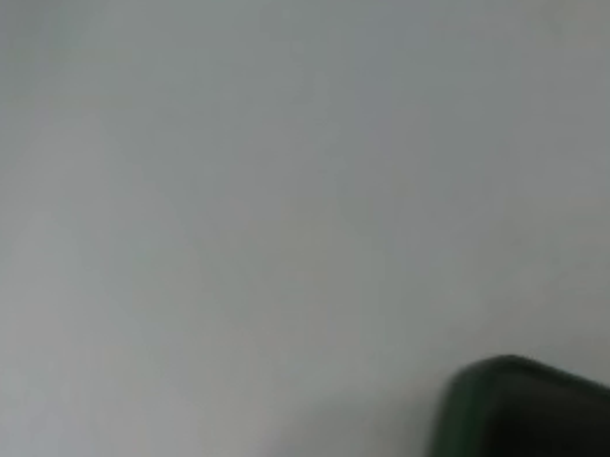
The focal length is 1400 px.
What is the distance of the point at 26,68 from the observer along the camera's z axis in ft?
0.863

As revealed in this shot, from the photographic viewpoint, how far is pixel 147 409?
25.7 cm

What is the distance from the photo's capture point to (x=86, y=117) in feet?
0.870

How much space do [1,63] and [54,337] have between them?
0.173 ft

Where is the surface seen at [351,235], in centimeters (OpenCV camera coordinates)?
(0.9, 0.1, 27.8)

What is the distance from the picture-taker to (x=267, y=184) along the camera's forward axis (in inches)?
10.82

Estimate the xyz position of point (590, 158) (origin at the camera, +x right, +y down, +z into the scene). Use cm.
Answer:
(5.8, -1.4, 30.0)

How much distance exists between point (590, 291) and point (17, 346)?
0.118m

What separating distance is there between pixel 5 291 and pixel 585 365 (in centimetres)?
11.8

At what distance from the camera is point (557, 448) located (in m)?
0.270

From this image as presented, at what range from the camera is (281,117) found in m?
0.279

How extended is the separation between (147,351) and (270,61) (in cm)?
6.3

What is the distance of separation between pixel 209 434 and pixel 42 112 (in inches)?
2.69

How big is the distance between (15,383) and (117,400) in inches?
0.76

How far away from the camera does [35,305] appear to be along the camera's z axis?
10.01 inches

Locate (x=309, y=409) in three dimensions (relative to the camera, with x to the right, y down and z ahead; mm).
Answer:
(1, 35, 268)

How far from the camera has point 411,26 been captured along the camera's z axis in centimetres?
29.3

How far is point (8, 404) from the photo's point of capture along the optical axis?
0.816 ft
